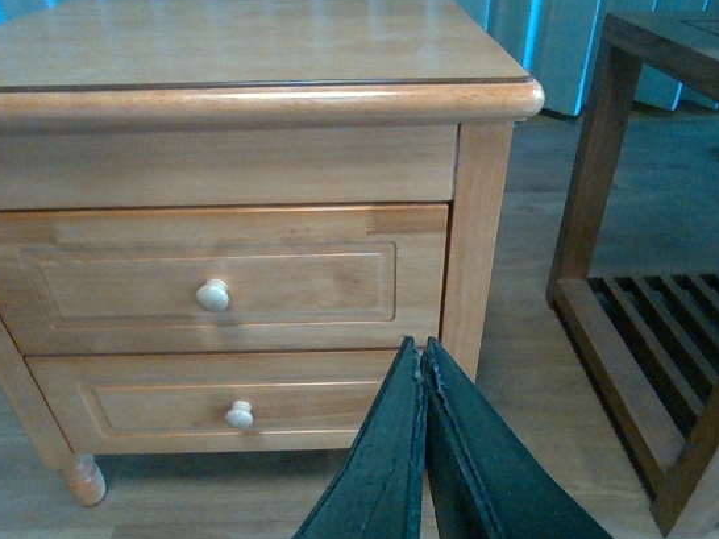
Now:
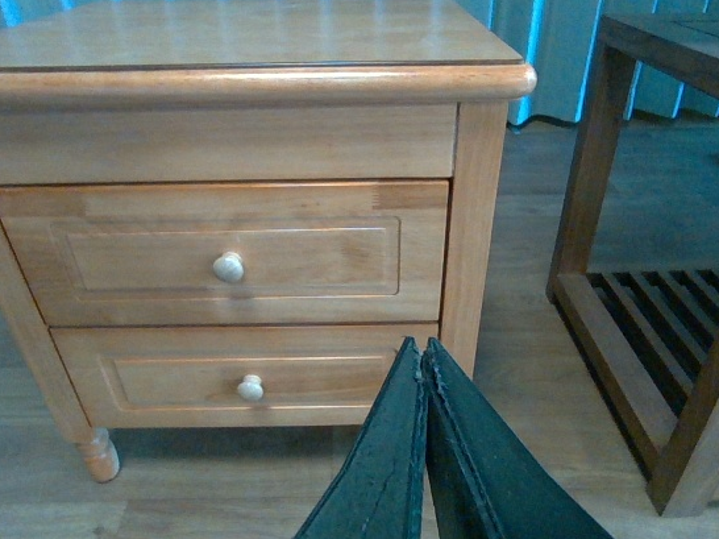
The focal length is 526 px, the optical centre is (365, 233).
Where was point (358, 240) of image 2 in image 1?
[352, 266]
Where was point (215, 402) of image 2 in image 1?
[203, 428]
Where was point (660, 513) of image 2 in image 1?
[665, 534]
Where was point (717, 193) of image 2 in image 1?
[718, 190]
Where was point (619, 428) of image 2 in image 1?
[622, 443]
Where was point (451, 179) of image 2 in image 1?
[450, 203]
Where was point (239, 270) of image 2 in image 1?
[224, 299]
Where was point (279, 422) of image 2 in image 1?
[271, 446]
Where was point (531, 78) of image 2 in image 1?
[538, 97]
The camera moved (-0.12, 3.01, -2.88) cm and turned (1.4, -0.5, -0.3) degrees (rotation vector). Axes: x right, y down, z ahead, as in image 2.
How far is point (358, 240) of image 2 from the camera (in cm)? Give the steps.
Same point in image 1: (352, 266)
Lens distortion: small
With the camera's turn undone = (352, 266) rotated by (-1.4, 0.5, 0.3) degrees = (356, 279)
Parallax in y = 279 - 240 = 39 px
Pixels from centre = 279 - 233 = 46 px
Depth = (focal length * move down - pixels from centre * move ahead) / parallax = (526 * 3.01 - 46 * (-2.88)) / 39 = (1583.26 - (-132.48)) / 39 = 1715.74 / 39 = 44.0 cm
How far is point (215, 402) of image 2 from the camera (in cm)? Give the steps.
Same point in image 1: (203, 428)
Lens distortion: small
With the camera's turn undone = (203, 428) rotated by (-1.4, 0.5, 0.3) degrees = (205, 441)
Parallax in y = 441 - 402 = 39 px
Pixels from centre = 441 - 233 = 208 px
Depth = (focal length * move down - pixels from centre * move ahead) / parallax = (526 * 3.01 - 208 * (-2.88)) / 39 = (1583.26 - (-599.04)) / 39 = 2182.3 / 39 = 56.0 cm
